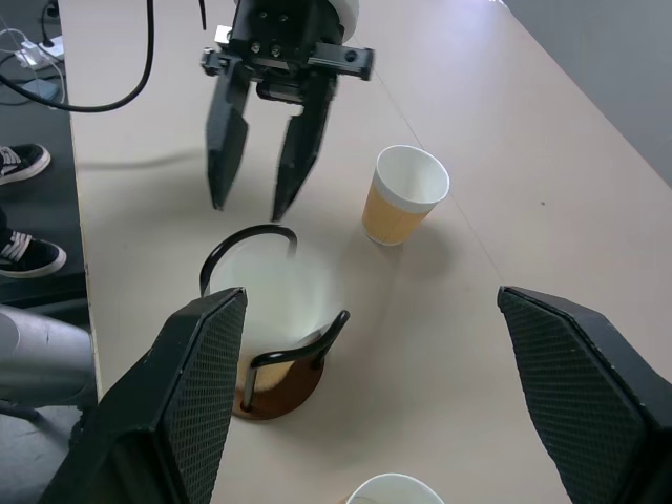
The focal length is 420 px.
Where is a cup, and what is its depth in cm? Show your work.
Location: (412, 183)
Edge pixels: (394, 245), (420, 149)
Size in the image = √((420 − 394)² + (245 − 149)²) = 99 px
True size ≈ 10.0 cm
Depth = focal length × true size / size in the image = 420 × 10.0 / 99 = 42.4 cm
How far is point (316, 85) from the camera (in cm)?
21.1
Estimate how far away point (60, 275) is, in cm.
107.3
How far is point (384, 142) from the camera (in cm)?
51.7
